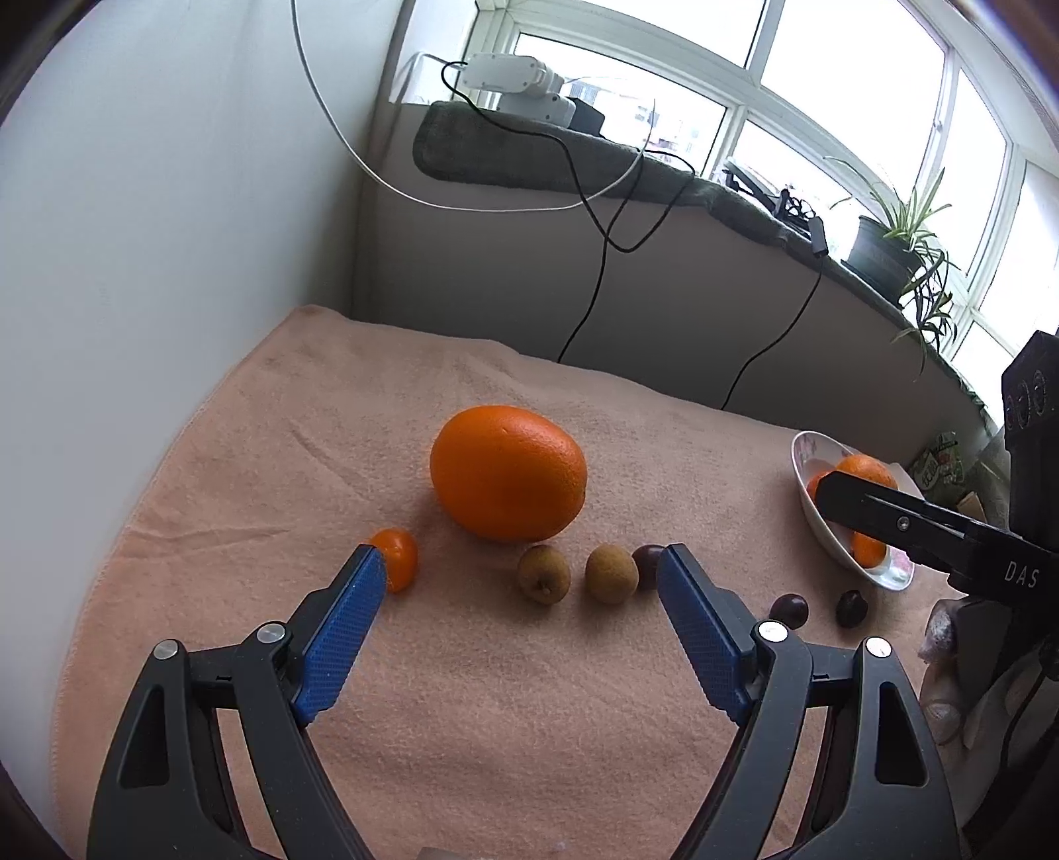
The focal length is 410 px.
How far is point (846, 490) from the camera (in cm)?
11.2
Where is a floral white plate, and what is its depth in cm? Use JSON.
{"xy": [814, 452], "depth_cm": 31.7}
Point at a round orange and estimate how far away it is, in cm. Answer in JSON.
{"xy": [509, 473], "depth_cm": 17.0}
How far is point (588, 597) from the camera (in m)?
0.191
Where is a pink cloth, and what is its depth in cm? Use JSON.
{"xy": [494, 724], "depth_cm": 13.2}
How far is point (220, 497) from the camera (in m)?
0.165
